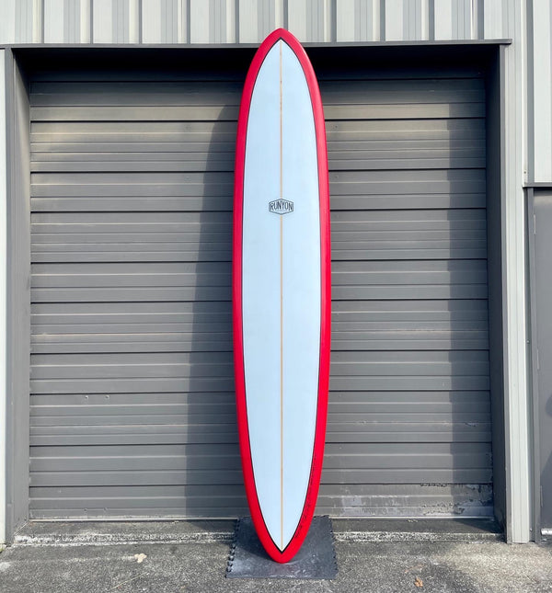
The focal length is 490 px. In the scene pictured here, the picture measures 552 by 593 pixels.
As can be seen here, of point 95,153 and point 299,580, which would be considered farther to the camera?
point 95,153

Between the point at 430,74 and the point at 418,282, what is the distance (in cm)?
116

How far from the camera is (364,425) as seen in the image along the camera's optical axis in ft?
8.87

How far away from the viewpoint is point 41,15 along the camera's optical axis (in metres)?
2.58

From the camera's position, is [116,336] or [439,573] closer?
[439,573]

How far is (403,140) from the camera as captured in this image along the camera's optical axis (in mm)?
2748

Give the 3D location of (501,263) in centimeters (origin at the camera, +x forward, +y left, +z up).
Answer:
(253, -116, 17)

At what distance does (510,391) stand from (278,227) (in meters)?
1.45

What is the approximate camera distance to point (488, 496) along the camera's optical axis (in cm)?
269

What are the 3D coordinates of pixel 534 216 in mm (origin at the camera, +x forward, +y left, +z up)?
(2568, -1350, 417)

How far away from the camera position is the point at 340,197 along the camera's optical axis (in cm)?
275

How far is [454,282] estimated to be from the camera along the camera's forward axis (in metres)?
2.73

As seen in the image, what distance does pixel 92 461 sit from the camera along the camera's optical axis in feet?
8.86

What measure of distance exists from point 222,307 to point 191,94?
120cm

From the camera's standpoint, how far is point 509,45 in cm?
255

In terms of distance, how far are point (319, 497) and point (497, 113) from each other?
7.42 feet

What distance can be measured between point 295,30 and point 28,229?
1.79 m

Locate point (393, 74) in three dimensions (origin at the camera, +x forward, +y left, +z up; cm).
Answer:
(275, -65, 124)

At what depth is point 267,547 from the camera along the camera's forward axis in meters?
2.33

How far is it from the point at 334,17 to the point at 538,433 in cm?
240
